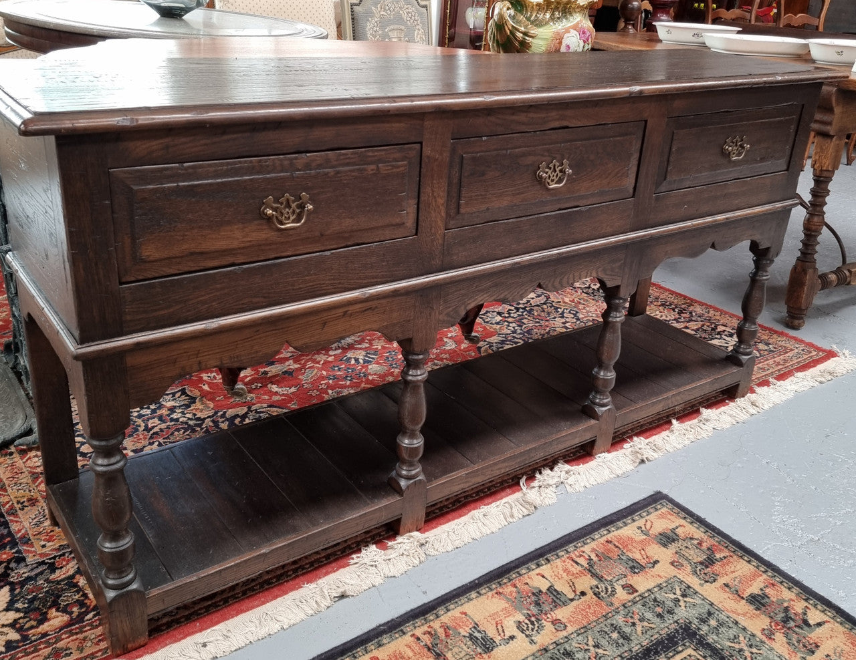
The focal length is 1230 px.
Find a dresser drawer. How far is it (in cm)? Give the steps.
Position in the image: (239, 198)
Endpoints: (116, 226), (416, 188)
Size in the image = √((416 − 116)² + (226 − 188)²) = 302 px
True size ≈ 51.8 cm
Depth = focal length × true size / size in the image = 1230 × 51.8 / 302 = 211.0 cm
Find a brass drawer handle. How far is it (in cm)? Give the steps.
Position in the image: (287, 210)
Endpoints: (261, 213), (312, 208)
Size in the image = √((312 − 261)² + (213 − 208)²) = 51 px
True size ≈ 9.0 cm
Depth = focal length × true size / size in the image = 1230 × 9.0 / 51 = 217.1 cm
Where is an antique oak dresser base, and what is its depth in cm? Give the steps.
Position in the image: (361, 429)
Endpoints: (79, 552), (721, 352)
Size in the image = √((721 − 79)² + (552 − 352)²) = 672 px
True size ≈ 146.4 cm
Depth = focal length × true size / size in the image = 1230 × 146.4 / 672 = 268.0 cm
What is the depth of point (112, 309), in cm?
202.7
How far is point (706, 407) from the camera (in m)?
3.254
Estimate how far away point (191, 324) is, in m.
2.117
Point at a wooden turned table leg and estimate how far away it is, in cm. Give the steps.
Position in the image: (116, 548)
Endpoints: (106, 439), (127, 650)
Size in the image = √((127 − 106)² + (650 − 439)²) = 212 px
True size ≈ 38.1 cm
Depth = focal length × true size / size in the image = 1230 × 38.1 / 212 = 221.1 cm
